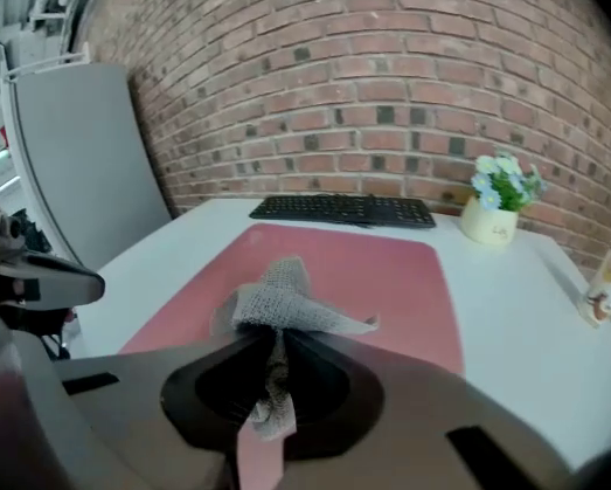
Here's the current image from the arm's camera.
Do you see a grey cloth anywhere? yes
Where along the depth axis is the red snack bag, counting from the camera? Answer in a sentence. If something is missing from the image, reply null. null
